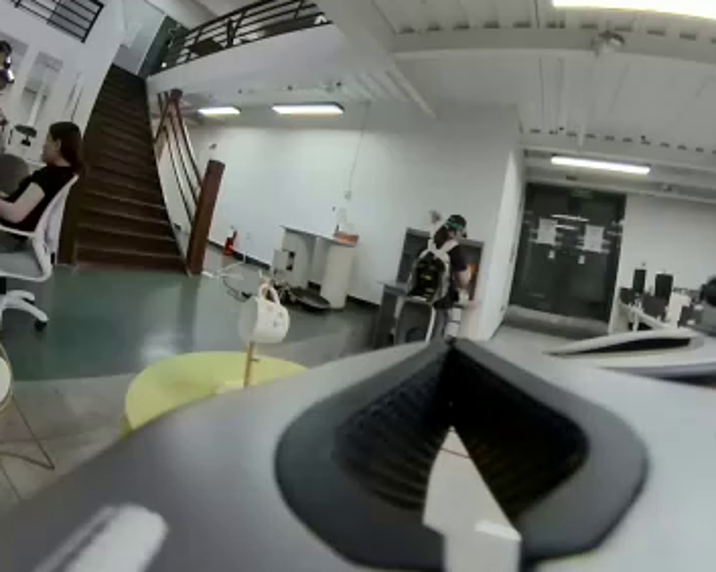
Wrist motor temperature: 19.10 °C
**Depth reading at point (181, 11), in centimetres? Leave out the unit.**
484

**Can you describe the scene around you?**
I'm in a large indoor space with white walls, a dark staircase and a balcony with railings above. One person is sitting in a chair on the left, and another wearing a backpack stands further back. In front of me there's a white mug near a round, yellow-green surface.

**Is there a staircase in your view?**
Yes, there's a dark staircase on the left.

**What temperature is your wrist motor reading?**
My wrist motor is reading 19.10 °C.

**Quick one: depth of the table located at (191, 390), in centimetres? Leave out the unit.**
83

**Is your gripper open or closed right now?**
I can't tell for sure from this view whether my gripper is open or closed.

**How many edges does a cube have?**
A cube has 12 edges.

